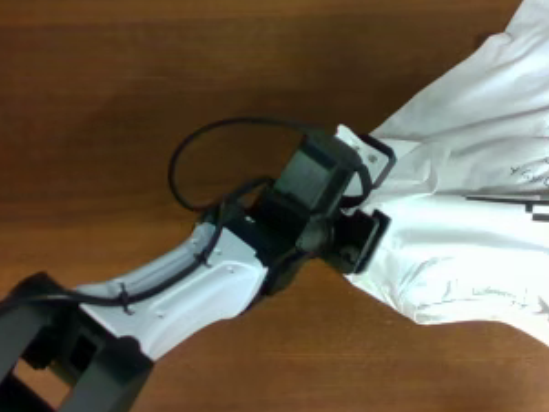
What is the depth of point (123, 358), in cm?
46.4
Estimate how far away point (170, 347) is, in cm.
55.6
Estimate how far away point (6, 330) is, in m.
0.47
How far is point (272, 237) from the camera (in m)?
0.66
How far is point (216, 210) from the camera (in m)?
0.65
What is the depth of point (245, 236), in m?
0.64
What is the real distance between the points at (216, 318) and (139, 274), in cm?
9.1
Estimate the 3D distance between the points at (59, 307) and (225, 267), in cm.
15.0
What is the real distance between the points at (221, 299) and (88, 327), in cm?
13.2
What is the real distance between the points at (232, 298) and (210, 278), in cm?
4.0
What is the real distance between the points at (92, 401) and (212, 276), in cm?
14.9
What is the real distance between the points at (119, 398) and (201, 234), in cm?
18.7
